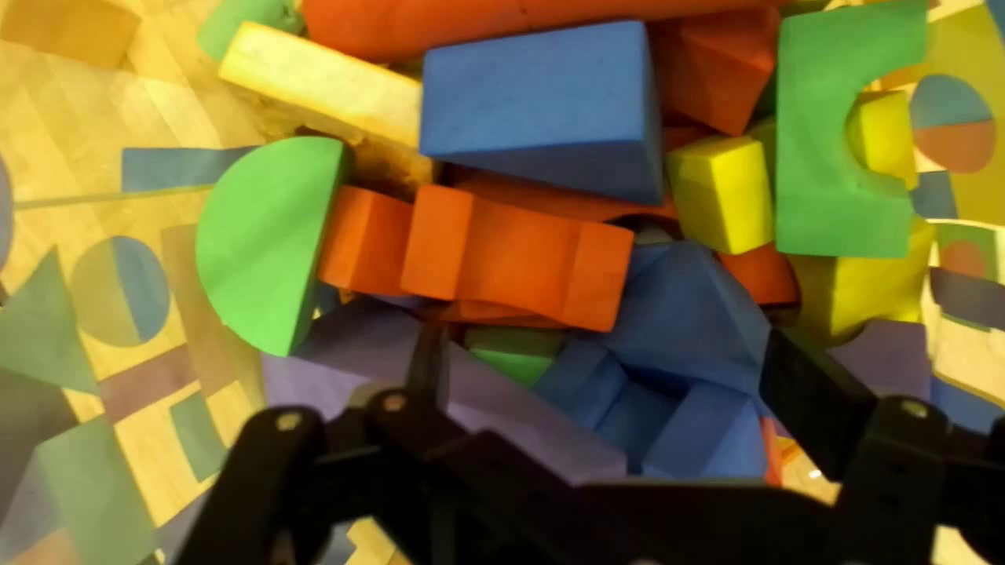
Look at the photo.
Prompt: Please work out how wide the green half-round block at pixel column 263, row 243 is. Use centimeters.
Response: 4.1 cm

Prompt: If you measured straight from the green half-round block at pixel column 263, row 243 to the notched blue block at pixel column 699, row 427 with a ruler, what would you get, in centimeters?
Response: 15.9 cm

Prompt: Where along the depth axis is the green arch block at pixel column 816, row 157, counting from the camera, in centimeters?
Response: 18.2 cm

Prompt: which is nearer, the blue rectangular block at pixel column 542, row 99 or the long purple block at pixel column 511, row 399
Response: the blue rectangular block

